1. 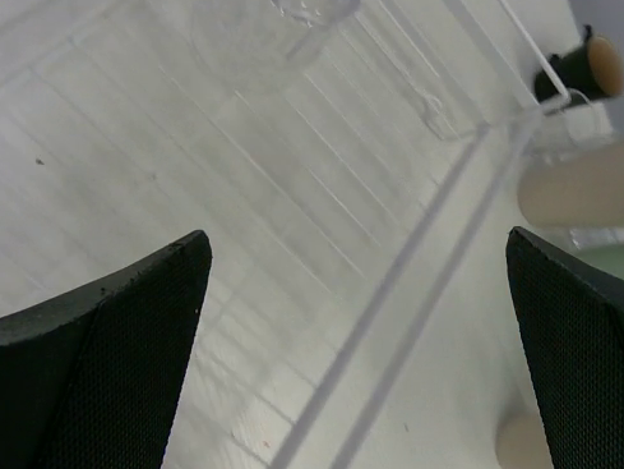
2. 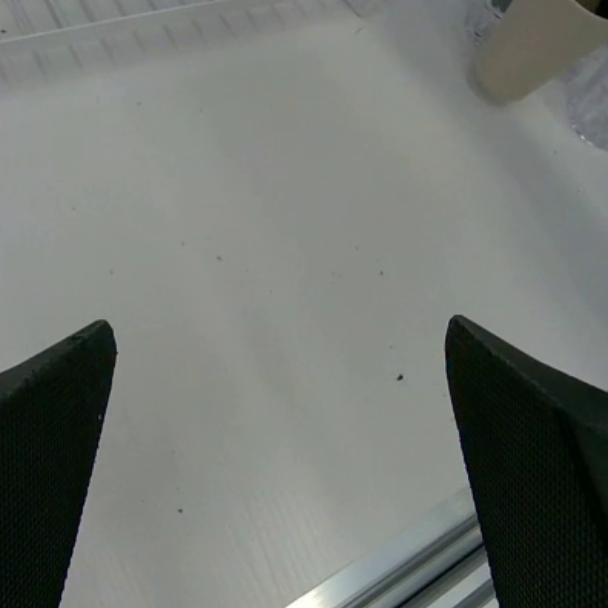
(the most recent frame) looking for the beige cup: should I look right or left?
Right

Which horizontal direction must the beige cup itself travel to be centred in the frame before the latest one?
Left

